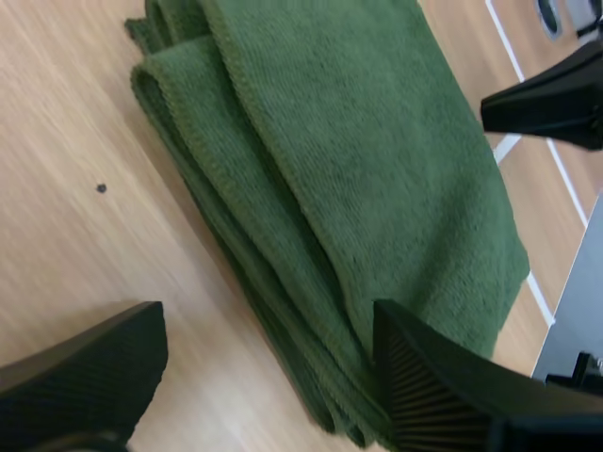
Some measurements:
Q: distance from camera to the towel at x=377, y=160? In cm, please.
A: 16.6cm.
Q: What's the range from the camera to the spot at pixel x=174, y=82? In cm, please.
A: 12.4cm.
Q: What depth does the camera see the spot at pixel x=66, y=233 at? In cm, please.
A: 11.8cm.
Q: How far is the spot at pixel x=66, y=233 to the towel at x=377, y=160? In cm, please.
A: 12.4cm.
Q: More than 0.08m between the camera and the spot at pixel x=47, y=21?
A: Yes.
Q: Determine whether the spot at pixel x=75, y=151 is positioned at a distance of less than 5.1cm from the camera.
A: No.
